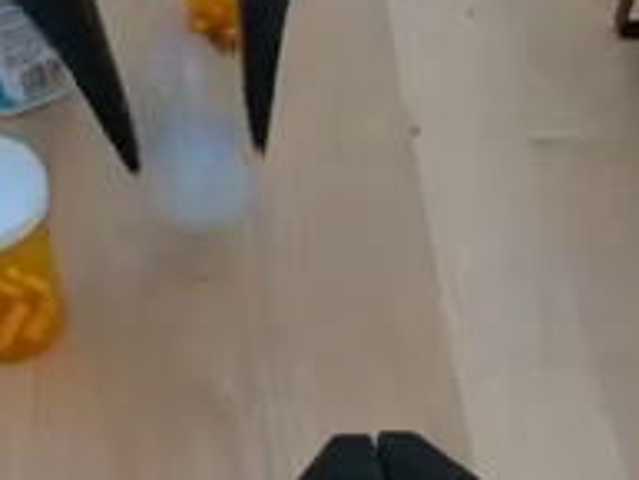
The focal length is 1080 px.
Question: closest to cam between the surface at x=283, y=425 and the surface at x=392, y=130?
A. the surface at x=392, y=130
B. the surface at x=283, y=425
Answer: B

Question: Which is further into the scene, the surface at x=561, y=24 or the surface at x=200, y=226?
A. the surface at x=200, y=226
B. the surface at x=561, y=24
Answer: B

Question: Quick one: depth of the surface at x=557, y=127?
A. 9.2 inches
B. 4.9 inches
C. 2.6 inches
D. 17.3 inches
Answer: D

